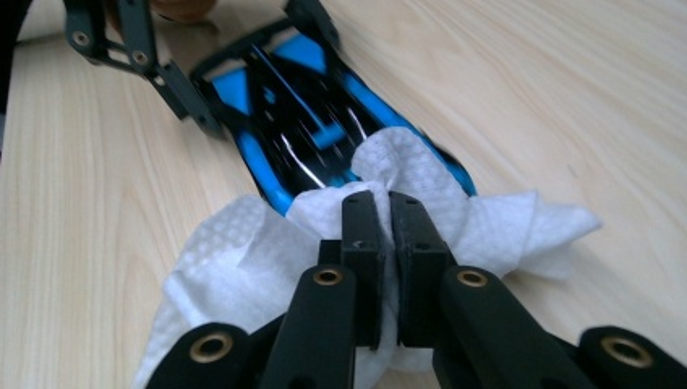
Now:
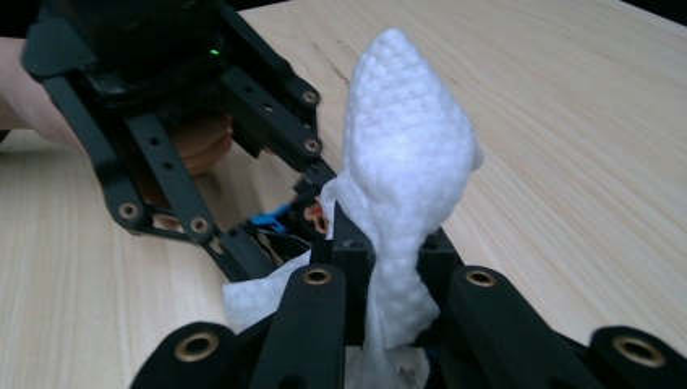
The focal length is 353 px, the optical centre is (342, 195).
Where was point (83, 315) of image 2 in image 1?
[108, 137]
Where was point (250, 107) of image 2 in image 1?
out of view
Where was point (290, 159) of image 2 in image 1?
moved
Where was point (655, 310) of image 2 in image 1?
[619, 54]
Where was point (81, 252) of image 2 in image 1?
[99, 99]
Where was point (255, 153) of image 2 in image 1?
moved
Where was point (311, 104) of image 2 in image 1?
moved
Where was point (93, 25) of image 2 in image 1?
out of view
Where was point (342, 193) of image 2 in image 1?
moved
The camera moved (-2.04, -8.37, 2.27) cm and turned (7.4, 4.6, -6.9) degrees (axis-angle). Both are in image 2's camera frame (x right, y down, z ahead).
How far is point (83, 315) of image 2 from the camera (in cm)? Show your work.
Same point in image 1: (108, 137)
Lens distortion: small
Without the rotation = (108, 137) rotated by (-7.4, -4.6, 6.9) degrees = (76, 151)
Parallax in y = 151 - 315 = -164 px
Pixels from centre = 151 - 195 = -44 px
Depth = (focal length * move down - pixels from centre * move ahead) / parallax = (353 * (-8.37) - (-44) * 2.27) / (-164) = (-2954.61 - (-99.88)) / (-164) = -2854.73 / (-164) = 17.4 cm
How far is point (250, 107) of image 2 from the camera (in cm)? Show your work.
Same point in image 1: out of view, so can't triangulate
Estimated depth: about 13.9 cm
